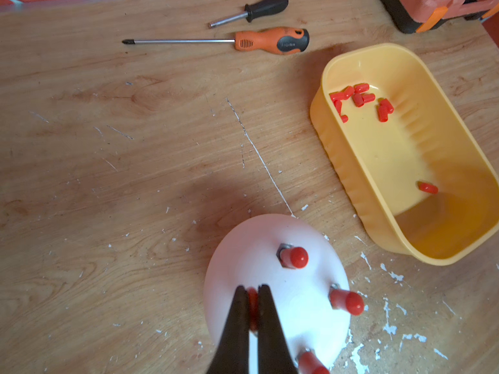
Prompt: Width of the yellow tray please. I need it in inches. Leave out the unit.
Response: 6.7

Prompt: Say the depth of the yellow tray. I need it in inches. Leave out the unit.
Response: 12.5

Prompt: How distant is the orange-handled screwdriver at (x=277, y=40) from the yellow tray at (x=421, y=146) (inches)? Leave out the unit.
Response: 10.0

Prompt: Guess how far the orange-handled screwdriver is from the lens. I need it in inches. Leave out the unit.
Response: 12.2

